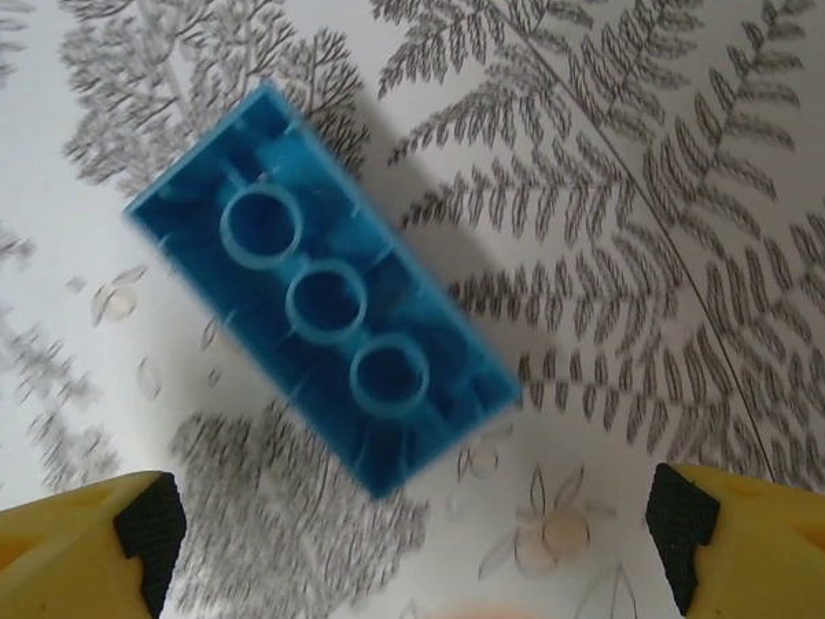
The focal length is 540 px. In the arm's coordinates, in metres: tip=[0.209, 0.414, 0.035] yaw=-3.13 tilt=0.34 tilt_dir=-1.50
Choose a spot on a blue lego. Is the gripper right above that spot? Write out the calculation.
Blue lego: at (323, 305)
Going straight down, the gripper lands at: (415, 493)
Gap right in the image ≈ -0.016 m
Gap up in the image ≈ 0.033 m
Image right, in the arm's axes = (cos(yaw), sin(yaw)) = (cos(-3.13), sin(-3.13)) = (-1.000, -0.012)
Image up, in the arm's axes = (-sin(yaw), cos(yaw)) = (0.012, -1.000)
Move = gap right × image right + gap up × image up = -0.016 × (-1.000, -0.012) + 0.033 × (0.012, -1.000) = (0.016, -0.033) m
New position = tip + move = (0.209, 0.414) + (0.016, -0.033) = (0.225, 0.381) m
Distance to move = √(0.016² + (-0.033)²) = 0.037 m
Lined up (within 0.02 m)? 0.037 ≥ 0.02, so no
